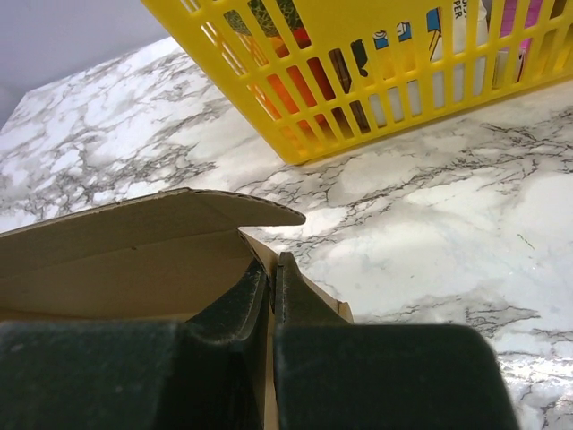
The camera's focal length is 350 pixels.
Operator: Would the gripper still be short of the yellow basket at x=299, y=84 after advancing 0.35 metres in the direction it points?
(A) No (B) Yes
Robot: (A) No
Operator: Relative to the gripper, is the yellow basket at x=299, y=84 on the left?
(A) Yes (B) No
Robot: (B) No
